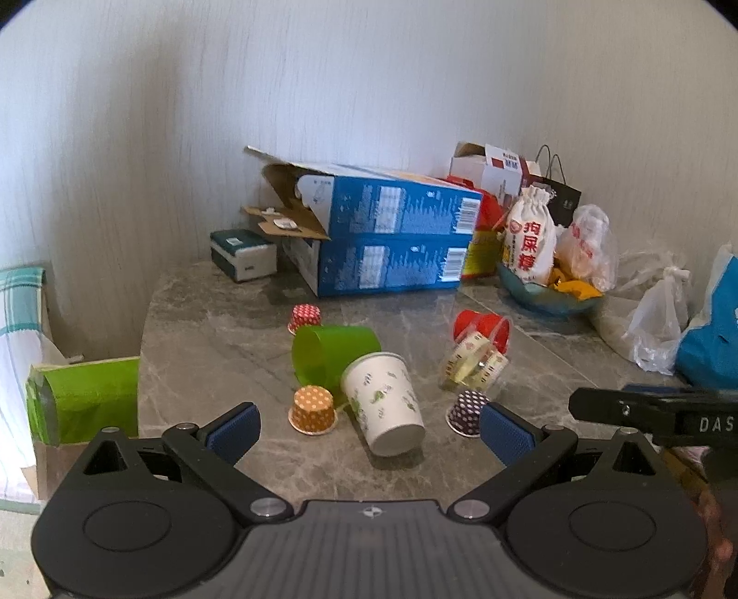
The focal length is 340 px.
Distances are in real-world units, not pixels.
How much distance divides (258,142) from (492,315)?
1.883 ft

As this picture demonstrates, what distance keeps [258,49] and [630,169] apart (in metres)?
1.038

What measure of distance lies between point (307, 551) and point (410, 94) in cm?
91.8

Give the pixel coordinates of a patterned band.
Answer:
(475, 364)

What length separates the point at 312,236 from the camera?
1.700 ft

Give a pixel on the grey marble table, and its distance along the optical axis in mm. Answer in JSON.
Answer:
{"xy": [208, 323], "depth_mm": 472}

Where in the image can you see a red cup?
(482,325)

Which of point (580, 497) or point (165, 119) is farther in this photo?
point (165, 119)

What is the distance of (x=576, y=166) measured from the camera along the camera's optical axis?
893 mm

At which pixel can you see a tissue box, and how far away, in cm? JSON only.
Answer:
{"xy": [242, 254], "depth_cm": 58.1}

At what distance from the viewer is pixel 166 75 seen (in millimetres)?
449

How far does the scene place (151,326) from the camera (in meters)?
0.441

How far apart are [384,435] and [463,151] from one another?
852mm

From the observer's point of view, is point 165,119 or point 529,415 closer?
point 529,415

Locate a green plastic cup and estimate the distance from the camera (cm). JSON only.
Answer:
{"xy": [332, 353], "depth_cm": 34.4}

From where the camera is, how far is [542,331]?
0.587 m

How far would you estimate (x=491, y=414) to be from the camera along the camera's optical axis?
0.422 feet

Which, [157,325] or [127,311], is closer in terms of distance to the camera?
[157,325]

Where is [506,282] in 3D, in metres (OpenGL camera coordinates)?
(0.276, 0.085, -0.647)

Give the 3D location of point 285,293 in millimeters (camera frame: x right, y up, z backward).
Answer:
(-144, 54, -584)

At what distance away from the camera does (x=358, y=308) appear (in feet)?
1.860

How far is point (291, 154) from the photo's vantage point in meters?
0.672
